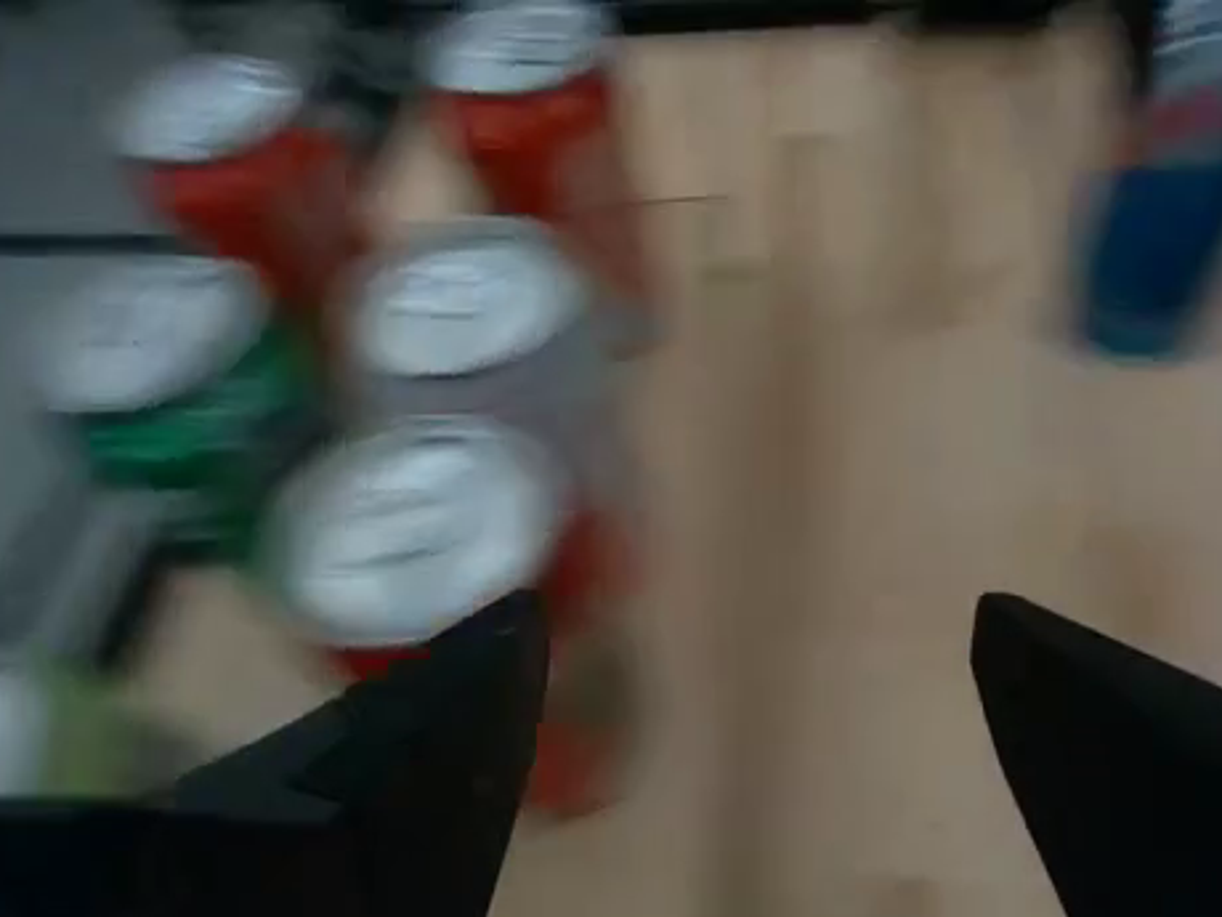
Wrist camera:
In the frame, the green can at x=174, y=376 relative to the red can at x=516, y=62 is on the left.
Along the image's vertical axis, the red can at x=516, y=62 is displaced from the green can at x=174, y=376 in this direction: up.
